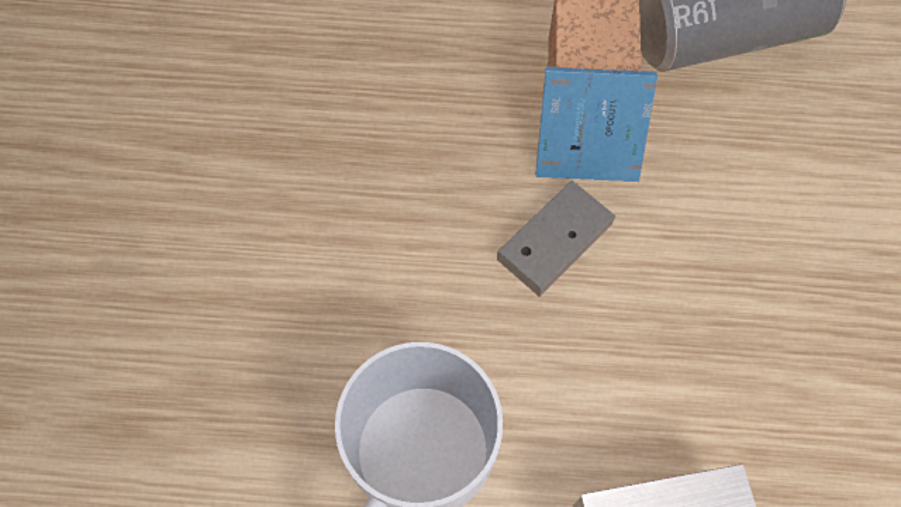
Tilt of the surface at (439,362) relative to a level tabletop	89°
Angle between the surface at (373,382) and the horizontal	88°
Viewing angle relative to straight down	24°
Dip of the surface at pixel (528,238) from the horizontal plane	0°
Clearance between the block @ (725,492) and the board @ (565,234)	12.5 centimeters
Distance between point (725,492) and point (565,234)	17.8 centimeters
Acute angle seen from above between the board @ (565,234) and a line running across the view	46°
